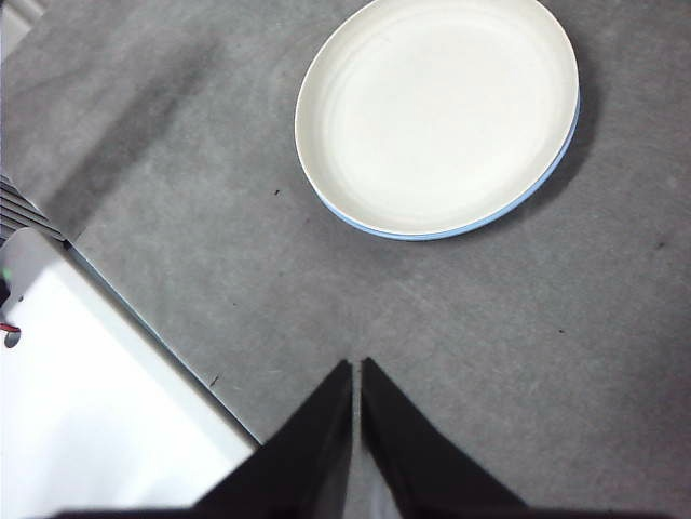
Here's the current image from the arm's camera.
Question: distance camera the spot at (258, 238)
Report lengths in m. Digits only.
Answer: 0.397

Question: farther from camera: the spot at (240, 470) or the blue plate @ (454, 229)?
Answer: blue plate @ (454, 229)

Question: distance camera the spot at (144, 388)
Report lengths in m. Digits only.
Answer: 0.379

